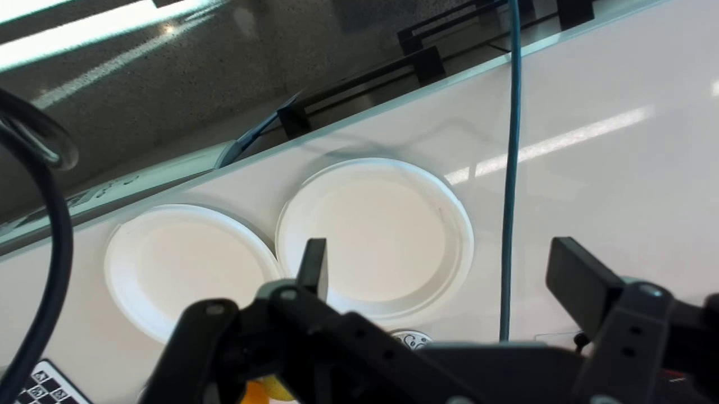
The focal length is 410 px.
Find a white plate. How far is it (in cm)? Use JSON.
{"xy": [376, 235], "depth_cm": 47.9}
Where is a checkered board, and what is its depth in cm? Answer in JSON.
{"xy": [47, 387], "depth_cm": 61.4}
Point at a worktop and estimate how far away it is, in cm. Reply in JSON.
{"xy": [618, 196], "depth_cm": 43.9}
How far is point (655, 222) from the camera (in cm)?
44.9
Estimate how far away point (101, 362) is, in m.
0.604
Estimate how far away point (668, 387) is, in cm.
42.4
